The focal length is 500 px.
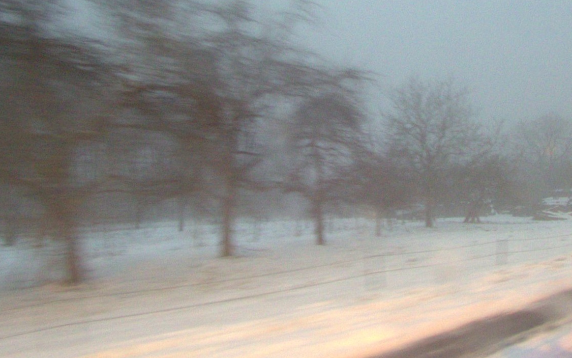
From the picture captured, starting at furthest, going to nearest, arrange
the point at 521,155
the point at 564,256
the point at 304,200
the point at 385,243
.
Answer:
1. the point at 521,155
2. the point at 385,243
3. the point at 304,200
4. the point at 564,256

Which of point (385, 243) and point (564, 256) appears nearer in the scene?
point (564, 256)

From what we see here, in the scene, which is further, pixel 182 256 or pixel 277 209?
pixel 182 256

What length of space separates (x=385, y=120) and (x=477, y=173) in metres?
6.86

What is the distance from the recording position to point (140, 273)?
468 inches

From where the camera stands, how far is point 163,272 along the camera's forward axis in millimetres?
11852

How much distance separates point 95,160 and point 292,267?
15.6 feet

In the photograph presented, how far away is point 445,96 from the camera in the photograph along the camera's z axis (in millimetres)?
29536

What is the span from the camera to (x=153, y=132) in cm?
1152

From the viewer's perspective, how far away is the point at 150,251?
1857cm

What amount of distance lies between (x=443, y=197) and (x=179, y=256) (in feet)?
72.4

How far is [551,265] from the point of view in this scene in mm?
7532

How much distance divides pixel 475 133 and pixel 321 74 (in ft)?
57.4

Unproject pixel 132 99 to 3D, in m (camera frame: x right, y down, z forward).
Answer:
(-2.82, -1.42, 9.48)

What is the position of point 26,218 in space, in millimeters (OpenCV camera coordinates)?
(-3949, 580, 7873)

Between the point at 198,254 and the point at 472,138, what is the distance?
60.7 ft

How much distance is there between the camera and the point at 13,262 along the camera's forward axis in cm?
1755

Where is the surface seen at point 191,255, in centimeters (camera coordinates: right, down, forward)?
(-294, 230, 1594)

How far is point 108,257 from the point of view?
16.8 meters

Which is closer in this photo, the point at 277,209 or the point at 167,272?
the point at 277,209

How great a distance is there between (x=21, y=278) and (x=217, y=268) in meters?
4.68

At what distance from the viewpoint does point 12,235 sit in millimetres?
7525

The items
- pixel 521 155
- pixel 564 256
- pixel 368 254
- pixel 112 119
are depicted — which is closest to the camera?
pixel 564 256
